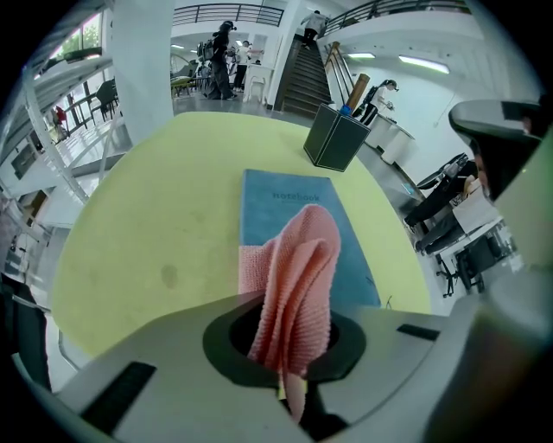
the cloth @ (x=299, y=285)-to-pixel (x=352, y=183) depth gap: 17.4 centimeters.
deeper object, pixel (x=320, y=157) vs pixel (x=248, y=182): Pixel (x=320, y=157).
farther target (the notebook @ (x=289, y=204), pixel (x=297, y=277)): The notebook @ (x=289, y=204).
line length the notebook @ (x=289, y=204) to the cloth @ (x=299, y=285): 10.3 centimeters.
